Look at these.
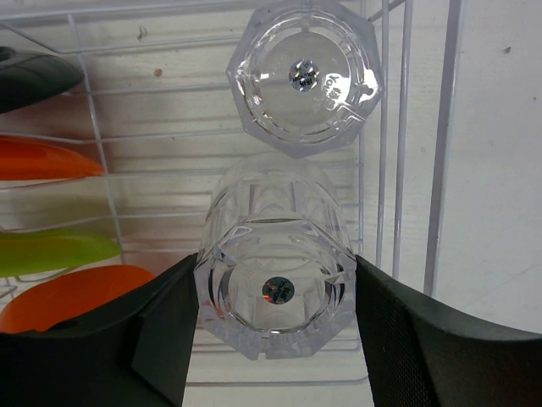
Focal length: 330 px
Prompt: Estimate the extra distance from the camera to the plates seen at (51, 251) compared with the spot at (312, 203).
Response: 4.8cm

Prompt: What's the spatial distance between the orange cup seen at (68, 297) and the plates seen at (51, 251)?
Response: 4.0cm

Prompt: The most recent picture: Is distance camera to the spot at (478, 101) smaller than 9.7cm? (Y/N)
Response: N

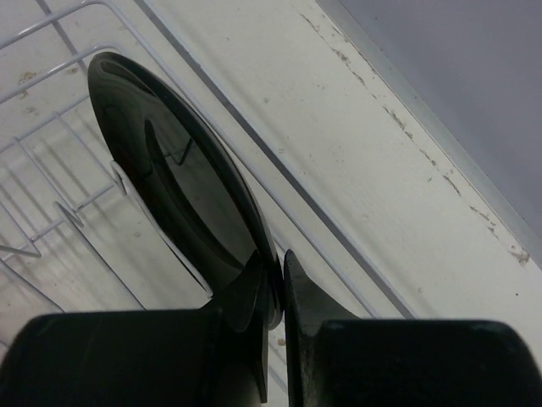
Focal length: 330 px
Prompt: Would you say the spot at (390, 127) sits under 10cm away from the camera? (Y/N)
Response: N

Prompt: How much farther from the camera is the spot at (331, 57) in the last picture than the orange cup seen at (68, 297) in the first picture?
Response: 8.0cm

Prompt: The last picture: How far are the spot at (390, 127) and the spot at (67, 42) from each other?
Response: 26.8cm

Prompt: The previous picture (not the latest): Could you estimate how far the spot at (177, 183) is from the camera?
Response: 27.0cm

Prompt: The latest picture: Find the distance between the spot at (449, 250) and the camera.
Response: 27.3cm

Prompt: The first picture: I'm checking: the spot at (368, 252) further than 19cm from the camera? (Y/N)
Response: Y

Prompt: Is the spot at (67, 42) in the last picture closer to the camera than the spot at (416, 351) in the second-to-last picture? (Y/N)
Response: N

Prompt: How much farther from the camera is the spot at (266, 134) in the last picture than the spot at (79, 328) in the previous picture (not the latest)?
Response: 19.8cm

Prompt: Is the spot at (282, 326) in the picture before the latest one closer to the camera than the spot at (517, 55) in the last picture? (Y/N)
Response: Y

